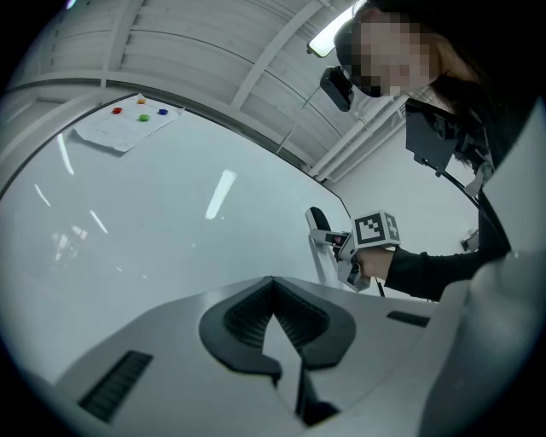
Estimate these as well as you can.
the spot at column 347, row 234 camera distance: 9.9 inches
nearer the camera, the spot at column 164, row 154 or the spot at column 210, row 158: The spot at column 164, row 154
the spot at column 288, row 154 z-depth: 68.4 inches
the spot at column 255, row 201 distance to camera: 11.5 inches
